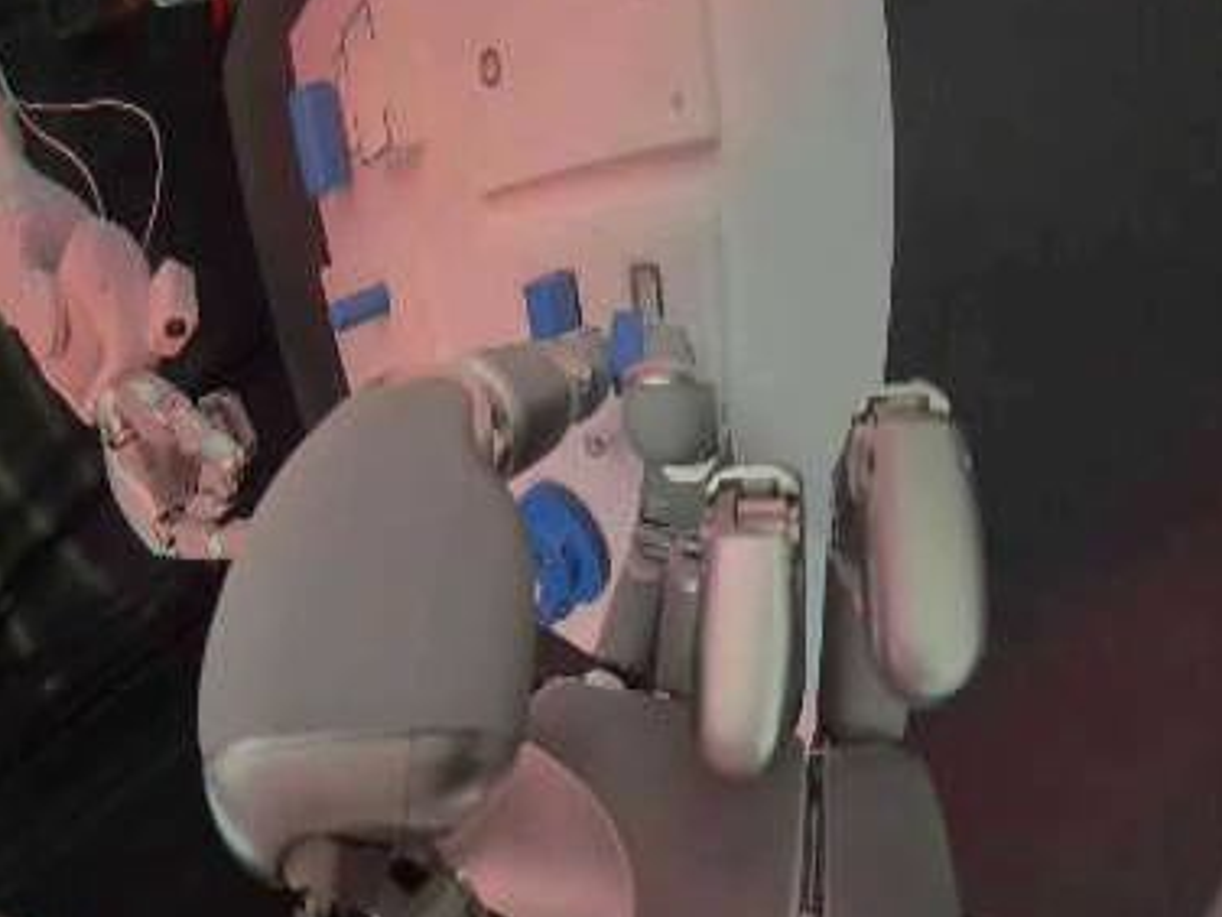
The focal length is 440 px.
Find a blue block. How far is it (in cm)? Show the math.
Location: (313, 105)
Opposite edges: (311, 82), (328, 192)
Size in pixels = sqrt((328 - 311)^2 + (192 - 82)^2) = 111 px
Physical size ≈ 6.2 cm
Distance = focal length * physical size / size in pixels = 440 * 6.2 / 111 = 24.6 cm
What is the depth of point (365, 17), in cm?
17.5
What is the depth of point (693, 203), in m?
0.128
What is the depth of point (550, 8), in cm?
12.7
